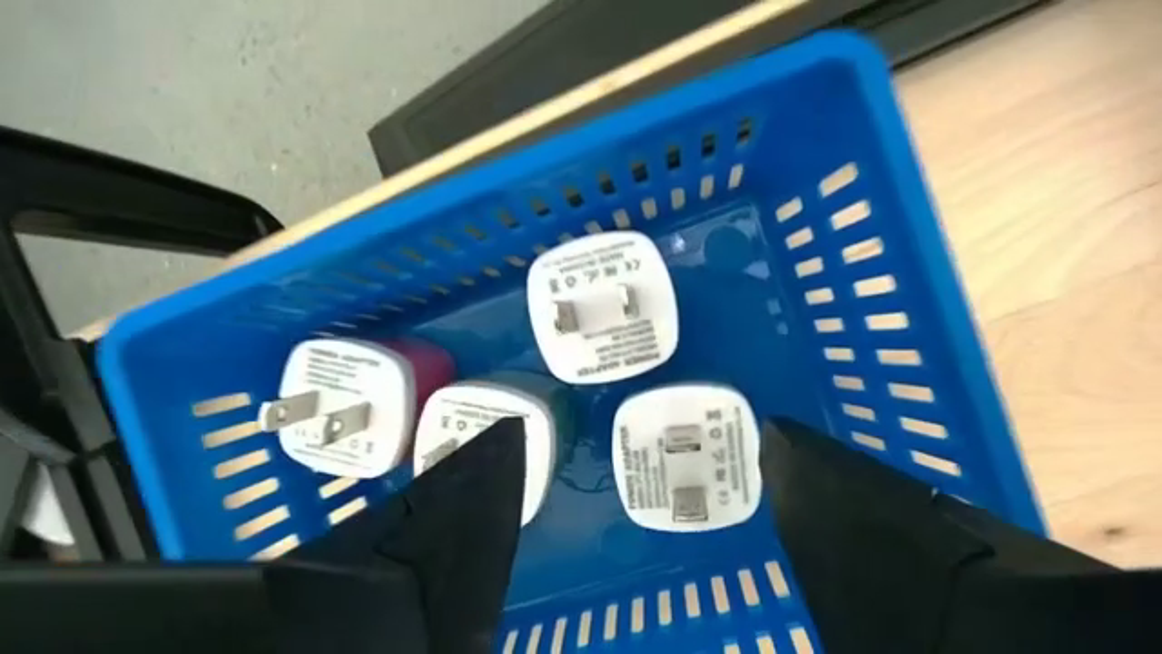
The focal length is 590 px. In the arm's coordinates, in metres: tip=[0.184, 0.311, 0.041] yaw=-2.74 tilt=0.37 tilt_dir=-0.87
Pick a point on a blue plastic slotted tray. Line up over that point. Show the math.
Blue plastic slotted tray: at (910, 237)
Where the gripper would land: (641, 430)
Offset right in the picture ~ 0.043 m
Offset up in the picture ~ 0.034 m
Picture right, in the arm's axes = (cos(yaw), sin(yaw)) = (cos(-2.74), sin(-2.74)) = (-0.920, -0.391)
Picture up, in the arm's axes = (-sin(yaw), cos(yaw)) = (0.391, -0.920)
Move = offset right * picture right + offset up * picture up = 0.043 * (-0.920, -0.391) + 0.034 * (0.391, -0.920) = (-0.026, -0.048) m
New position = tip + move = (0.184, 0.311) + (-0.026, -0.048) = (0.158, 0.263) m
Distance to move = sqrt((-0.026)**2 + (-0.048)**2) = 0.055 m
Lined up to begin with (within 0.02 m)? 0.055 >= 0.02, so no
